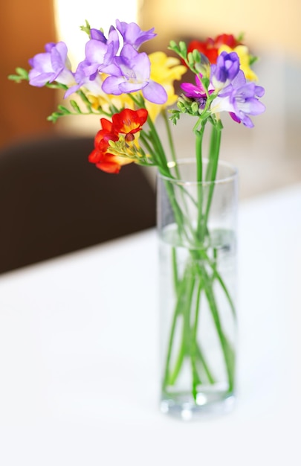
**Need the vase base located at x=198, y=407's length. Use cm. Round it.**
6 cm

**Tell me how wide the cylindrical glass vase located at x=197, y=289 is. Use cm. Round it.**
6 cm

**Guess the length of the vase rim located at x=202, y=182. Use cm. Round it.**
7 cm

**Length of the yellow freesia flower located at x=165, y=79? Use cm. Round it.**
5 cm

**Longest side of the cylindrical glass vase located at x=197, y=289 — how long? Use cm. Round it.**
21 cm

